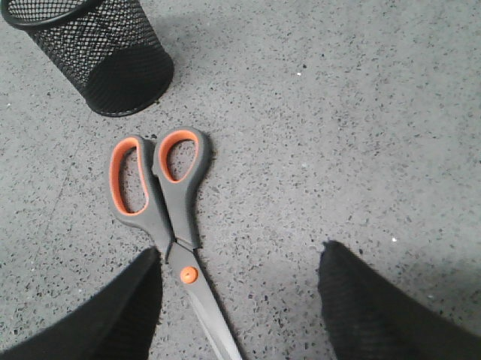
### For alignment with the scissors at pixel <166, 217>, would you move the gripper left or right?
left

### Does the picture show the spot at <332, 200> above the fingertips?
yes

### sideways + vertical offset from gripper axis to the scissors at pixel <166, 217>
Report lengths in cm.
4.9 to the left, 4.2 down

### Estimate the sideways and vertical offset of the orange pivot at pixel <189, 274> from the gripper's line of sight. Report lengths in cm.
3.1 to the left, 6.3 down

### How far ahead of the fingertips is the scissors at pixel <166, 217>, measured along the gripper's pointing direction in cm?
11.9

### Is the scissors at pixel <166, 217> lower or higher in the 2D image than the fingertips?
higher

